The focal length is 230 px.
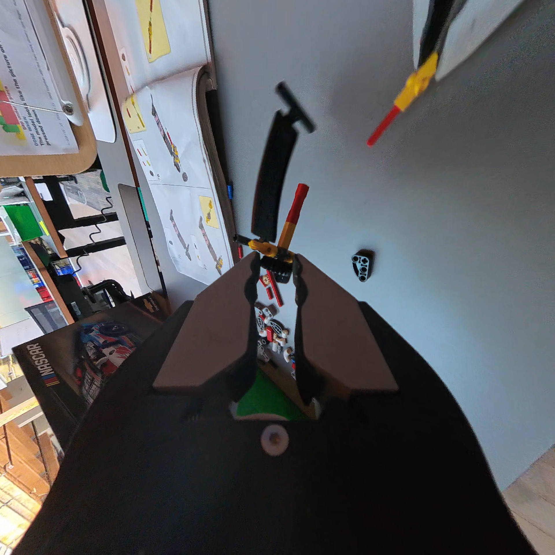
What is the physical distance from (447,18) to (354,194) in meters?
0.096

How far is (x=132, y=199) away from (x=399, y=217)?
0.500 m

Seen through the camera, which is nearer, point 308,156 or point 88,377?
point 308,156

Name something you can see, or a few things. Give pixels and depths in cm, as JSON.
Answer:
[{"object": "black three-hole connector", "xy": [362, 264], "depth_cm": 19.5}, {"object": "printed box", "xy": [84, 354], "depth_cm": 48.4}, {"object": "orange-and-red rod", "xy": [294, 216], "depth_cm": 14.3}, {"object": "red axle", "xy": [384, 125], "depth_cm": 13.9}, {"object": "open instruction booklet", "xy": [180, 150], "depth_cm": 28.2}, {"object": "black cross-bar", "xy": [295, 108], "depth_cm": 14.5}]

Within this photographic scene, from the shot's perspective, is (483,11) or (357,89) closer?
(483,11)

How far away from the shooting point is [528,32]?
108mm

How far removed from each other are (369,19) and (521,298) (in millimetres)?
194

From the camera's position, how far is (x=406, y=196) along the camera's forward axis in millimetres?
163

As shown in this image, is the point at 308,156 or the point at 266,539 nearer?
the point at 266,539

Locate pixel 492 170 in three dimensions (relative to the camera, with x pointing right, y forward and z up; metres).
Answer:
(0.122, 0.131, 0.061)

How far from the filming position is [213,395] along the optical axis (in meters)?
0.064

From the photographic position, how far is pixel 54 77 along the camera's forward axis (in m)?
0.293

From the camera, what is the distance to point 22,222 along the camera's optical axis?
4.581 ft

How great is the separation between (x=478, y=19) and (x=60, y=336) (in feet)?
2.267

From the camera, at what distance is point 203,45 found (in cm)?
22.0

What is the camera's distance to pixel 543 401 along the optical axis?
155 mm

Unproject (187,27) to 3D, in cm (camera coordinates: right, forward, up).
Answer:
(-8.7, 22.4, 24.1)

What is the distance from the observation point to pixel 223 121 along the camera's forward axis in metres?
0.245
